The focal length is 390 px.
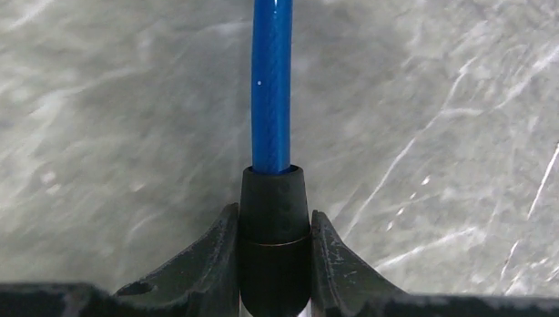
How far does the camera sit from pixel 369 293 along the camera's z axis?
73 millimetres

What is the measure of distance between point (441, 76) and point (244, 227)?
0.411 ft

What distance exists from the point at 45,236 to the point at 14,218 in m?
0.01

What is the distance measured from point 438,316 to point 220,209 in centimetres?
12.5

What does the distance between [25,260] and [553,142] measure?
282mm

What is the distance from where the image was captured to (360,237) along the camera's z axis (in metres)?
0.18

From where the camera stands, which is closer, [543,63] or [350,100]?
[350,100]

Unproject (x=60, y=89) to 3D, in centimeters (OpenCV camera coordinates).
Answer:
(-6.6, -2.1, 12.2)

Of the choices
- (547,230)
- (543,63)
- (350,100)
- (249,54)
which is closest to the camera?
(249,54)

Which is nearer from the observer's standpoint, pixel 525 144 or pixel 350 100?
pixel 350 100

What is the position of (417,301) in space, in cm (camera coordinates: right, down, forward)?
(1.2, 1.2, 3.3)

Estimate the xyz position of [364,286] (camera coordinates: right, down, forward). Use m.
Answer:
(0.017, 0.026, 0.077)

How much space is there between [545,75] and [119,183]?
234mm

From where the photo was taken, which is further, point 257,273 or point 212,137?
point 212,137

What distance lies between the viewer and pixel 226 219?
0.416ft

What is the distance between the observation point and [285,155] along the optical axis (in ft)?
0.41

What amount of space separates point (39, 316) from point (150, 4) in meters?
0.12

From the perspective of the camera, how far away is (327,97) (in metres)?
0.16

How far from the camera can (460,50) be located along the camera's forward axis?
18.9cm

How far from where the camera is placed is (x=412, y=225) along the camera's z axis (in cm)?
19.9

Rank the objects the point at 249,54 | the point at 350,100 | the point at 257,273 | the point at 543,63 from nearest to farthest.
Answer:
the point at 257,273 < the point at 249,54 < the point at 350,100 < the point at 543,63

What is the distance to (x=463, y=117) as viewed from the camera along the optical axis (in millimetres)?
199

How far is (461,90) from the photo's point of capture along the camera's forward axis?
0.20 meters
